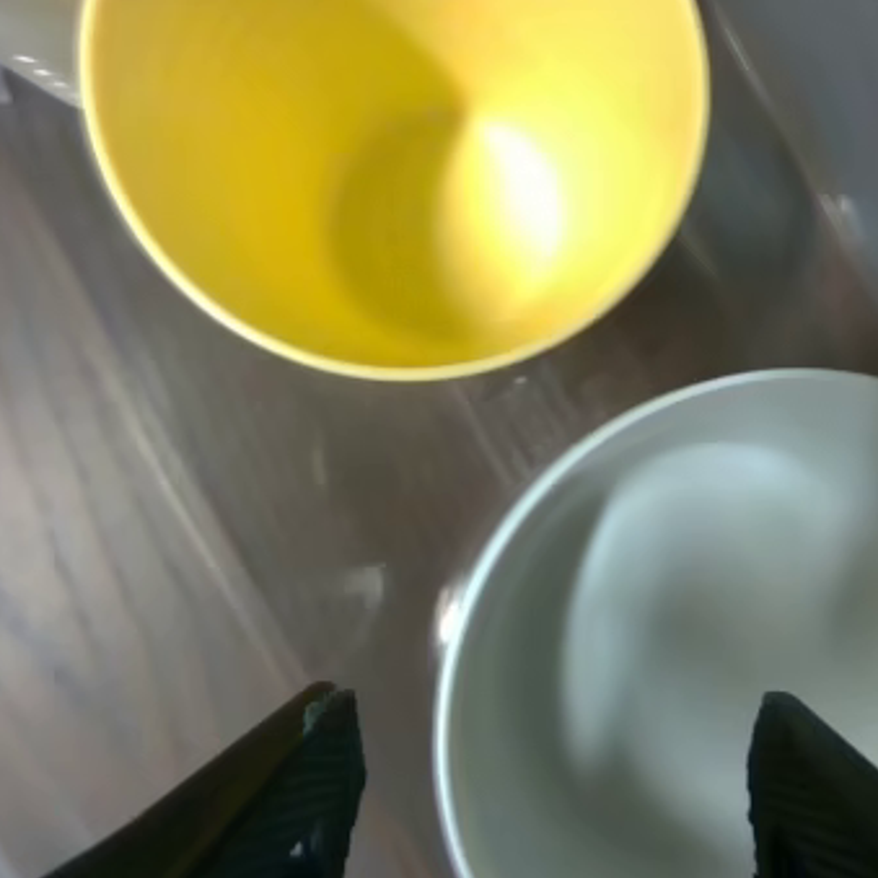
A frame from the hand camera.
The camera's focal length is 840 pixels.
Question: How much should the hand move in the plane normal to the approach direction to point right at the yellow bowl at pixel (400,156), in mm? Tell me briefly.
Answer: Move 32 mm to the left and 53 mm up.

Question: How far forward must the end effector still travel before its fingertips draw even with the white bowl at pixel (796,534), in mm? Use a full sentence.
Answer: Only counting the approach direction, the white bowl at pixel (796,534) is forward of the fingertip plane by 98 mm.

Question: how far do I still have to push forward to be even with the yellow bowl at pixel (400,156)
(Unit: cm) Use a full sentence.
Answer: The approach depth from the fingertips to the yellow bowl at pixel (400,156) is about 12.2 cm.

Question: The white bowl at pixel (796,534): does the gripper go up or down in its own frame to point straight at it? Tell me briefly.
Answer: It's down in the gripper's frame.

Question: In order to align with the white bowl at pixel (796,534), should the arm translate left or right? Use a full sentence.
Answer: From the hand's current position, the white bowl at pixel (796,534) is to the right.

